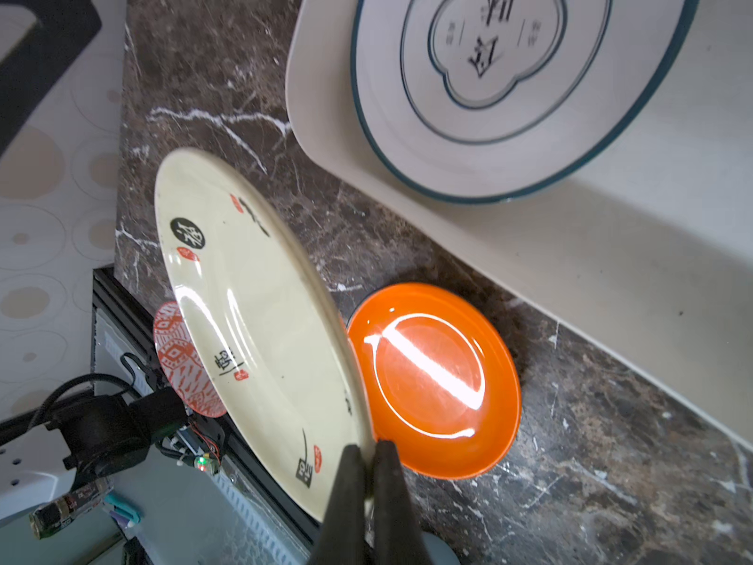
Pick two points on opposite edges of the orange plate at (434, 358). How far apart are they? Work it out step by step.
Real span ≈ 14.9 cm
Edges: (414, 283), (464, 477)
Apparent span = √((464 − 414)² + (477 − 283)²) = 200 px
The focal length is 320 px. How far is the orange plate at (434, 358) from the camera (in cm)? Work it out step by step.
Distance from the camera = focal length × real span ÷ apparent span = 320 × 14.9 ÷ 200 = 23.8 cm
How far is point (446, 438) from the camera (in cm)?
26.6
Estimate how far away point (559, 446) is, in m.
0.23
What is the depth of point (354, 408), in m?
0.08
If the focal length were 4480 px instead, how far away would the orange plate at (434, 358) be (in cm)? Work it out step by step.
Distance from the camera = focal length × real span ÷ apparent span = 4480 × 14.9 ÷ 200 = 333.8 cm
